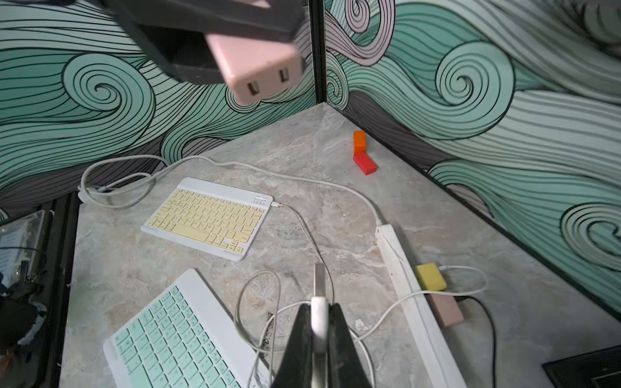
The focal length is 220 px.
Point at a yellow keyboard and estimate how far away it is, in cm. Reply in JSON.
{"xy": [208, 218], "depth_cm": 47.4}
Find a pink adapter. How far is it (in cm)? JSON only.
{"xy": [258, 67], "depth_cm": 11.1}
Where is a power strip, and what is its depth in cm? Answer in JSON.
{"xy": [400, 264], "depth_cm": 34.3}
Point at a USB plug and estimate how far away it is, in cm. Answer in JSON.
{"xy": [318, 279], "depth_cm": 10.4}
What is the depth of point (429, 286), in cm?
34.0
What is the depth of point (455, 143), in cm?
45.5
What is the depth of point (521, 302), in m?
0.338
